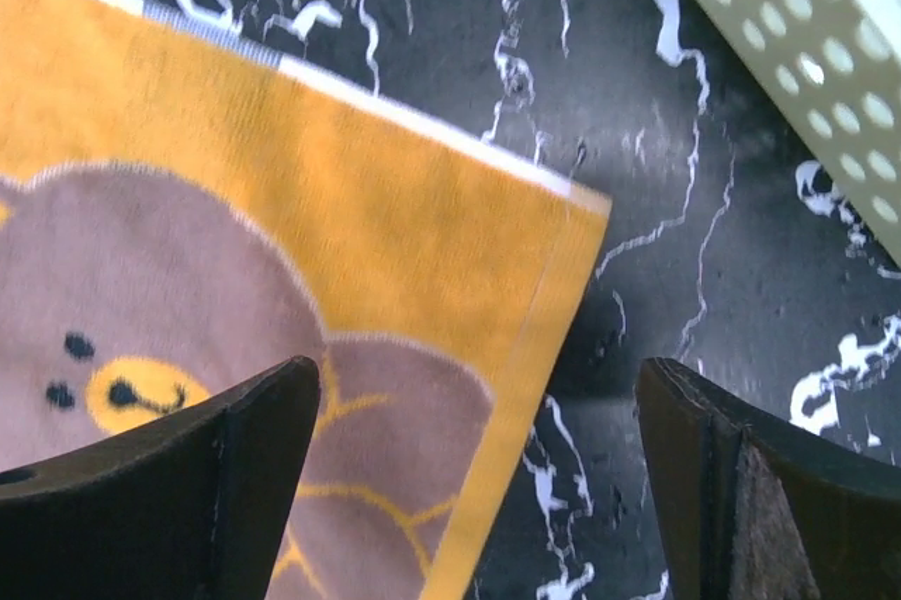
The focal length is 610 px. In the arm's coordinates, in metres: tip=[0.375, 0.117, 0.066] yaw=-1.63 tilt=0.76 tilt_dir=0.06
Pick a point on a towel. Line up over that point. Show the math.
Towel: pixel (204, 217)
Spot straight below the gripper: (497, 333)
Error right in the picture ≈ -0.095 m
Error up in the picture ≈ 0.037 m
Picture right, in the arm's axes = (cos(yaw), sin(yaw)) = (cos(-1.63), sin(-1.63)) = (-0.059, -0.998)
Picture up, in the arm's axes = (-sin(yaw), cos(yaw)) = (0.998, -0.059)
Move = error right × picture right + error up × picture up = -0.095 × (-0.059, -0.998) + 0.037 × (0.998, -0.059) = (0.043, 0.093) m
Target = tip + move = (0.375, 0.117) + (0.043, 0.093) = (0.418, 0.210) m
Distance to move = √(0.043² + 0.093²) = 0.102 m
Lined up before moving (within 0.02 m)? 0.102 ≥ 0.02, so no
